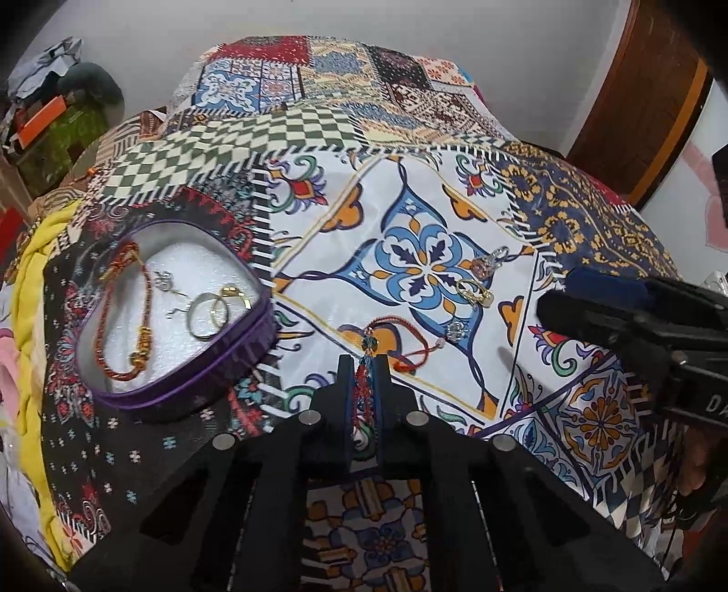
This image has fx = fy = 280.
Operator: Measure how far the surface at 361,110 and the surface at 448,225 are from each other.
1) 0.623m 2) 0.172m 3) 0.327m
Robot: 2)
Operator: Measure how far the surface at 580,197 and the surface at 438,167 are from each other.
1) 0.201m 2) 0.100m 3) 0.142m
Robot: 3)
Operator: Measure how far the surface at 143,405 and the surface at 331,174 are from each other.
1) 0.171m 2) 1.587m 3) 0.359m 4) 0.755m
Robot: 1)
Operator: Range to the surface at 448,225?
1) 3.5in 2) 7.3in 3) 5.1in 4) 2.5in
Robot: 2)
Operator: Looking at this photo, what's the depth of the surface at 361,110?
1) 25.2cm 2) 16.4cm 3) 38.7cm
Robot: 1)
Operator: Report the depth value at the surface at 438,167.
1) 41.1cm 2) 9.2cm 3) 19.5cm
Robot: 3)
